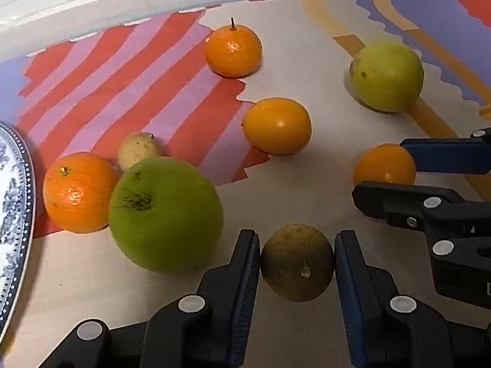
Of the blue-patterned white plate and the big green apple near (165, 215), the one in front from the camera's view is the big green apple.
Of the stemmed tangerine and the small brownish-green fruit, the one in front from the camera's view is the small brownish-green fruit.
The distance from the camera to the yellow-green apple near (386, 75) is 8 inches.
